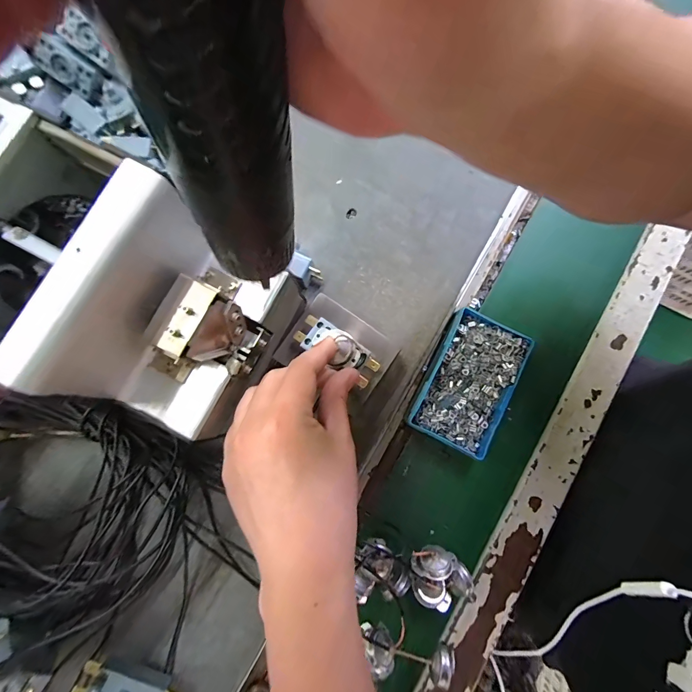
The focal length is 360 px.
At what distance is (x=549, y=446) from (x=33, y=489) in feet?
1.458

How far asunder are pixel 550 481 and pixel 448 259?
21.3 centimetres

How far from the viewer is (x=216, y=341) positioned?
0.744ft

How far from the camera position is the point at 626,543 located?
27.5cm

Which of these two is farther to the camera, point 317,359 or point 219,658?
point 219,658

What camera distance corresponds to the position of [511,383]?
1.009ft

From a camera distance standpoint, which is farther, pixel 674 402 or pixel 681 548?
pixel 674 402

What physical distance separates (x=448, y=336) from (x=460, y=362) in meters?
0.026

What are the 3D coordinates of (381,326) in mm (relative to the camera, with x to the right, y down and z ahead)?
(31, -17, 314)

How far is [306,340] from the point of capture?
0.882ft

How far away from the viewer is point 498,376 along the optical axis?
0.314 m

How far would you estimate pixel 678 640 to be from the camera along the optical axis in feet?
0.649

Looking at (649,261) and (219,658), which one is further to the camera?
(649,261)

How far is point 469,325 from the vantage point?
0.319 meters

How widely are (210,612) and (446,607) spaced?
185mm

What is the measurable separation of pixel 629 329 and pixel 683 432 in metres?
0.098

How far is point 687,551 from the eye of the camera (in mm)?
253

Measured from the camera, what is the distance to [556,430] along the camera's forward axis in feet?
1.047

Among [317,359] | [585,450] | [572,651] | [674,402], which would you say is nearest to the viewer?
[317,359]

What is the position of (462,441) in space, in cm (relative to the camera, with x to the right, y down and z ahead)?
(10.1, 8.3, 31.4)

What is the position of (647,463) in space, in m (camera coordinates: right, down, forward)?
(0.241, 0.093, 0.288)

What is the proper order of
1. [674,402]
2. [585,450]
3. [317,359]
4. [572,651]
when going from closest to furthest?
[317,359] → [572,651] → [674,402] → [585,450]

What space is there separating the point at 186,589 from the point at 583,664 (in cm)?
28.8
